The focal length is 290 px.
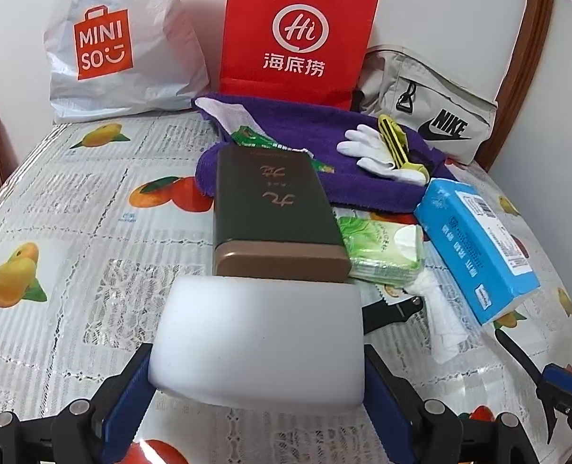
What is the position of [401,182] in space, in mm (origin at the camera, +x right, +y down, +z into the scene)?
(131, -59, 308)

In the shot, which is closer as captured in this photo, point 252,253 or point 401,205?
point 252,253

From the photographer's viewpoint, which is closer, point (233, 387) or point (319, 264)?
point (233, 387)

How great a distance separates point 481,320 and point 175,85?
482mm

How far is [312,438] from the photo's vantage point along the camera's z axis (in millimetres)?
139

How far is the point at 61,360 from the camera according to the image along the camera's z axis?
0.130m

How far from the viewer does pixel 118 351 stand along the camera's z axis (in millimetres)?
147

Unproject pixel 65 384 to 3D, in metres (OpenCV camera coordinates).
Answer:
(-0.134, 0.089, 0.120)

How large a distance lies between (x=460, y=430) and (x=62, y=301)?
0.764ft

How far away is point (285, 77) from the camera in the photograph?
43.1 centimetres

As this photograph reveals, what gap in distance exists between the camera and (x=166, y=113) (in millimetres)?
398

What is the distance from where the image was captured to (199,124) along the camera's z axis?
0.387 meters

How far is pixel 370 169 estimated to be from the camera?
0.346 meters

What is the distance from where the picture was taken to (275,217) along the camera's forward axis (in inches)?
6.93

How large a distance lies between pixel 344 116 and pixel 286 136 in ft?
0.407

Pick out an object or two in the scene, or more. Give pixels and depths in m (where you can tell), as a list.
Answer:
- red bag (299, 33): 0.378 m
- purple towel (356, 179): 0.285 m
- white bag (119, 38)
- bench (39, 321): 0.142 m
- dark box (276, 212): 0.178 m
- white sponge (261, 340): 0.097 m

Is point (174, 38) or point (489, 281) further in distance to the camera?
point (174, 38)

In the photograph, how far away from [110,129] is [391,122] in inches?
15.53
